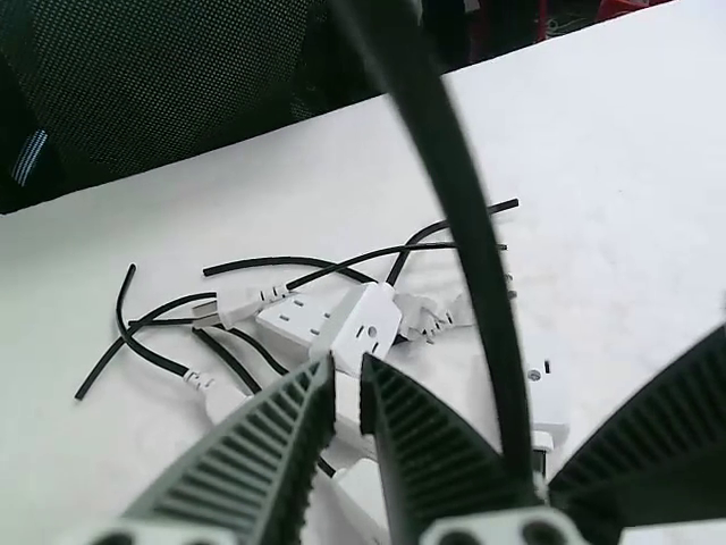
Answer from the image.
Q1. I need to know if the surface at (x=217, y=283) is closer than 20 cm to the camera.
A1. No.

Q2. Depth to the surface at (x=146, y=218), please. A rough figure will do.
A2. 33 cm.

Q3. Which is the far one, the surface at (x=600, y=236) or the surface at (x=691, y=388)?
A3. The surface at (x=600, y=236).

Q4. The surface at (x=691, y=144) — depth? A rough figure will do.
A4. 32 cm.

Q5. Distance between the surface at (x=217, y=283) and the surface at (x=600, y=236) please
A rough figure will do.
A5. 21 cm.

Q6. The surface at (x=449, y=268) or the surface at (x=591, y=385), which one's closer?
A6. The surface at (x=591, y=385).

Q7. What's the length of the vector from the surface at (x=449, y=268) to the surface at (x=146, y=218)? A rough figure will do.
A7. 19 cm.

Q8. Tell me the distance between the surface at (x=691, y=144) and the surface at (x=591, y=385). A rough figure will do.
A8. 19 cm.

